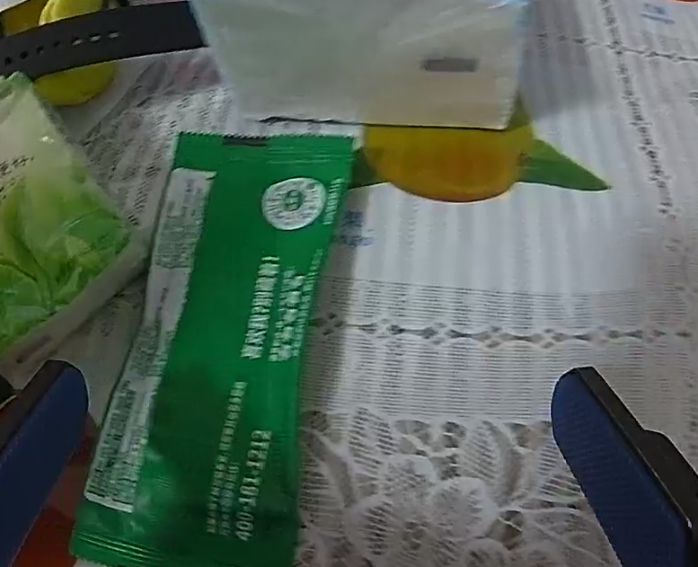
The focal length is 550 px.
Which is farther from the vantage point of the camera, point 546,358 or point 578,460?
point 546,358

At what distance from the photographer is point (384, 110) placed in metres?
0.162

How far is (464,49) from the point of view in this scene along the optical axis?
136mm

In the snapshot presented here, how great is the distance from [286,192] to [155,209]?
0.041 m

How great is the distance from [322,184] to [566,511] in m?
0.107

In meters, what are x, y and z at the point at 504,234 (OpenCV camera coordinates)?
(0.043, -0.013, 0.149)

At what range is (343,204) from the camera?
0.156 m

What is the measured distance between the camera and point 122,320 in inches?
5.71

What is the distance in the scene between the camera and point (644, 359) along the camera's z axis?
5.11 inches

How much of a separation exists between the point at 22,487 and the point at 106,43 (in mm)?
136

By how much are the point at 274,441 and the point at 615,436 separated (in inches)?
2.92

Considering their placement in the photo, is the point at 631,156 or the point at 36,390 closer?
the point at 36,390

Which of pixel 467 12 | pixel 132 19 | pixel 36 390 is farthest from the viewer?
pixel 132 19

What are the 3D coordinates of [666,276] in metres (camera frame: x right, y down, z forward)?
(0.090, 0.001, 0.139)

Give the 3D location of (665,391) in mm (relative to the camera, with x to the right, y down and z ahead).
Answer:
(82, 30, 125)

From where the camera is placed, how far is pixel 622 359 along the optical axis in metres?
0.130

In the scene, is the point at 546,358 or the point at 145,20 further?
the point at 145,20

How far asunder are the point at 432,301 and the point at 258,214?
5.3 centimetres

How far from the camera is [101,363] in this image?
14.0 cm

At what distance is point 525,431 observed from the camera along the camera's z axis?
12.4 cm

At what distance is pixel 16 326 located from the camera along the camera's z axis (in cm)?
12.1

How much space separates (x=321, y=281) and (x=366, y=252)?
1.5 centimetres

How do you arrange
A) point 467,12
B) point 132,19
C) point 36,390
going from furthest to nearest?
point 132,19 → point 467,12 → point 36,390
